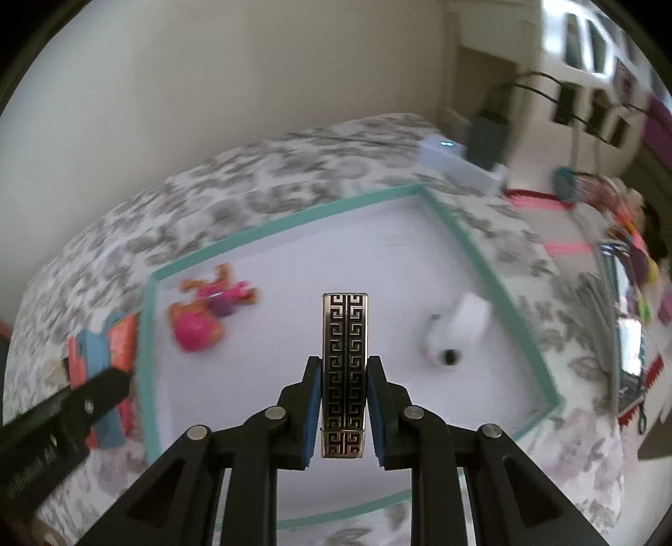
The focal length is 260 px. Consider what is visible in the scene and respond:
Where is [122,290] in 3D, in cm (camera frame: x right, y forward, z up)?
(-29.0, 25.2, 0.8)

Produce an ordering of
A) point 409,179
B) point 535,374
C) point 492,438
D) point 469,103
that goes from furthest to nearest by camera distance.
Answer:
point 469,103 > point 409,179 > point 535,374 > point 492,438

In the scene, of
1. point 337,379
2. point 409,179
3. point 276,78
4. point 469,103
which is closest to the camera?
point 337,379

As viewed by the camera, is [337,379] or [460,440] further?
[337,379]

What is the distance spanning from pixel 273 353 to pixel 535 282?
0.249 metres

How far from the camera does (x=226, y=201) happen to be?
295 millimetres

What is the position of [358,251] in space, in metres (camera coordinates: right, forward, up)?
(0.017, 0.232, 0.040)

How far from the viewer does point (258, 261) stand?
239mm

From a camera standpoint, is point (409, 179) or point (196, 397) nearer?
point (196, 397)

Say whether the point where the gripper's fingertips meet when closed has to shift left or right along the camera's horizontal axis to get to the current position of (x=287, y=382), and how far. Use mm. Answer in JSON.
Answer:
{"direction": "left", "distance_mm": 40}

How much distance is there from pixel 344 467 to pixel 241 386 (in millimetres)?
97

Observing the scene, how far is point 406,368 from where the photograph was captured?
0.176 meters

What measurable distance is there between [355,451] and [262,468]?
0.065 m

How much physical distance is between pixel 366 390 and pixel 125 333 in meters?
0.252

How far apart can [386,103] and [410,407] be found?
542 mm

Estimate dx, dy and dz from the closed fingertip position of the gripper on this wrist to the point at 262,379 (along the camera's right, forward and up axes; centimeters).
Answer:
(-6.0, 5.3, -2.6)

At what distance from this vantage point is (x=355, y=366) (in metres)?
0.109

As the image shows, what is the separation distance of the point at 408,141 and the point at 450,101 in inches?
8.73

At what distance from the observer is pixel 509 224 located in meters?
0.240

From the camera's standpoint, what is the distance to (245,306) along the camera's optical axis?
0.215 m

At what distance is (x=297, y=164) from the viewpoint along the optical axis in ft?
1.065

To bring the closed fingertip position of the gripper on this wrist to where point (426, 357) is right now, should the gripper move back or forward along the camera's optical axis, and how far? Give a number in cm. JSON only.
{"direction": "forward", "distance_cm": 4.9}

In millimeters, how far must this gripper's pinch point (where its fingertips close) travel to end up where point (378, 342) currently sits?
65

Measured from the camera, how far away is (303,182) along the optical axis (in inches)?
11.71

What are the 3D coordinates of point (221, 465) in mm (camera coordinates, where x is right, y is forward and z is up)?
(-38, 63, -54)

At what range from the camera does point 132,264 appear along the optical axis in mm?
271

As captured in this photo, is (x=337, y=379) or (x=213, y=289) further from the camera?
(x=213, y=289)
